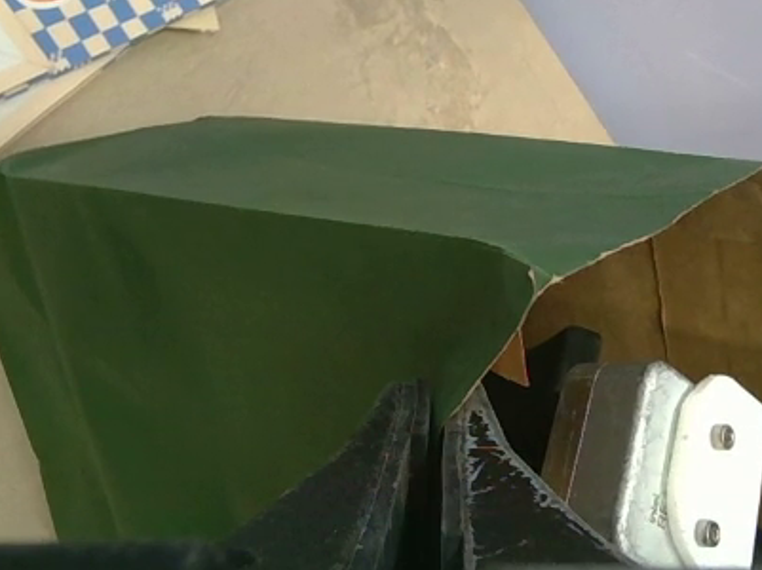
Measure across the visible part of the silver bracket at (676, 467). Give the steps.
True size ≈ 4.5 cm
Edge pixels: (547, 452), (761, 477)
Size in pixels = √((761 - 547)² + (477 - 452)²) = 215 px
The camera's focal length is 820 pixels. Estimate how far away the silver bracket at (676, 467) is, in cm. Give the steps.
Depth = focal length × true size / size in pixels = 820 × 4.5 / 215 = 17.2 cm
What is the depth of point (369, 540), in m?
0.077
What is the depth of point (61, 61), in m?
0.392
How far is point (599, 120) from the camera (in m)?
0.727
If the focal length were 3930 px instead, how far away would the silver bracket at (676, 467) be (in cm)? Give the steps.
Depth = focal length × true size / size in pixels = 3930 × 4.5 / 215 = 82.3 cm
